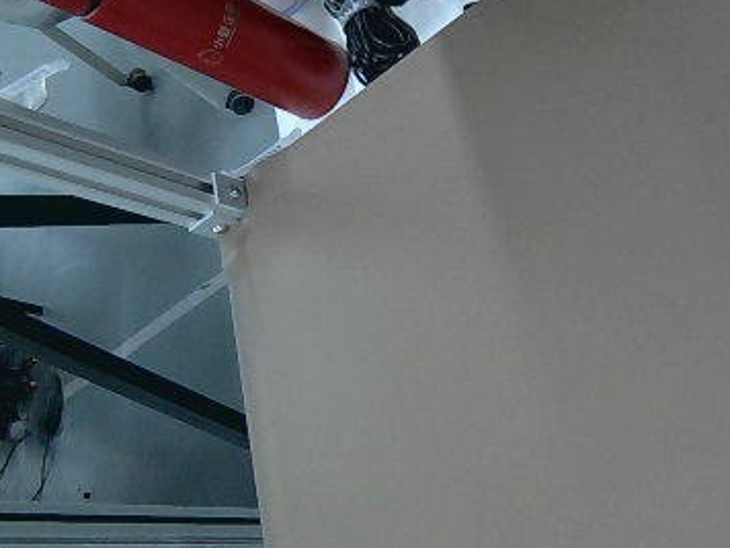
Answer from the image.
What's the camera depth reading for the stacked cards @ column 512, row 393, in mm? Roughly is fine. stacked cards not found
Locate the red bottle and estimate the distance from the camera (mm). column 189, row 17, 628 mm
